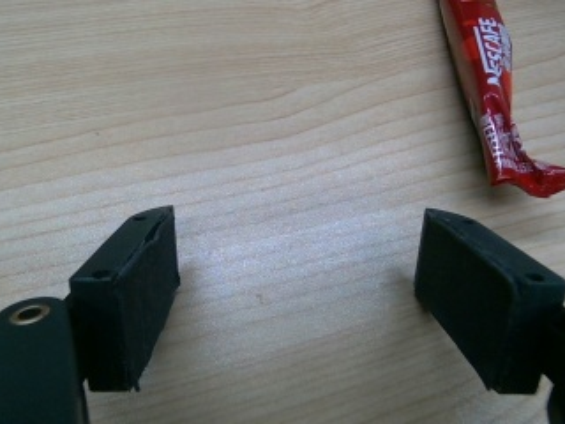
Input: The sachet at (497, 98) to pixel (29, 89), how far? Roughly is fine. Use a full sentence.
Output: distance from the sachet at (497, 98) to pixel (29, 89) is roughly 0.16 m
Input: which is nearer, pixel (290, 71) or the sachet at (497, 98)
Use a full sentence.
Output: Weighing pixel (290, 71) against the sachet at (497, 98) for camera distance, the nearer is the sachet at (497, 98).
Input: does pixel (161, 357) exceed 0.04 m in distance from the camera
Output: yep
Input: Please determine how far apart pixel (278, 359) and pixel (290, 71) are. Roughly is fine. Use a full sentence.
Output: The actual distance between pixel (278, 359) and pixel (290, 71) is close to 0.11 m.
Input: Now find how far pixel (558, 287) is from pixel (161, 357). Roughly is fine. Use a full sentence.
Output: The direct distance between pixel (161, 357) and pixel (558, 287) works out to 0.09 m.
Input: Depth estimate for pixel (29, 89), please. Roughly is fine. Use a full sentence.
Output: The estimated depth of pixel (29, 89) from the camera is 0.14 m.
